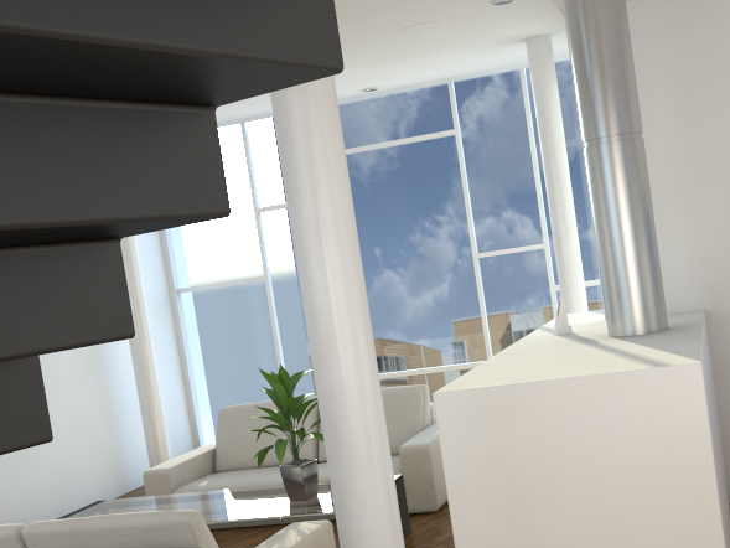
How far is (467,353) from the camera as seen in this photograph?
764cm

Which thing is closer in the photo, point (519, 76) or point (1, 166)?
point (1, 166)

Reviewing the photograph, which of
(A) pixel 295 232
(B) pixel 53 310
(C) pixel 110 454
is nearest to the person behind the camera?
(B) pixel 53 310

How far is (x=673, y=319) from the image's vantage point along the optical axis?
440cm

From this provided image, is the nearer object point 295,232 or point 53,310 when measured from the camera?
point 53,310

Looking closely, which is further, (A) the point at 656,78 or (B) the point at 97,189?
(A) the point at 656,78

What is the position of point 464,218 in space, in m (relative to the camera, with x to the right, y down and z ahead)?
(0.69, -0.38, 7.60)

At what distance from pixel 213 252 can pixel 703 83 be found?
14.6 feet

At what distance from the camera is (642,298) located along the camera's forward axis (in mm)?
3935

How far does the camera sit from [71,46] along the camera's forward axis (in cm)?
119

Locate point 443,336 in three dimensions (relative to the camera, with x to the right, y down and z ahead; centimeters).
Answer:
(55, 44, 769)

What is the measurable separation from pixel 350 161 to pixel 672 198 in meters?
3.47

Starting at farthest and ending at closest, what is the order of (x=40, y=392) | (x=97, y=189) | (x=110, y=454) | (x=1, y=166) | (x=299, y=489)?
(x=110, y=454), (x=299, y=489), (x=40, y=392), (x=97, y=189), (x=1, y=166)

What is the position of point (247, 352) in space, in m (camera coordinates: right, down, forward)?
(-0.87, 0.58, 8.14)

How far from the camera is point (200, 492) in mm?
5256

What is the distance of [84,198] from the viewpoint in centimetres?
147

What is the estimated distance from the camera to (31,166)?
140cm

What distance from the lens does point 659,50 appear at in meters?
4.68

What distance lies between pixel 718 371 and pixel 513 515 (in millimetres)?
1937

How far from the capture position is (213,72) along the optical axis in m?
1.44

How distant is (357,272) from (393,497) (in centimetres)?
52

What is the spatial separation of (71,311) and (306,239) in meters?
0.81

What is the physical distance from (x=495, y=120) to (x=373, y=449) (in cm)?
532
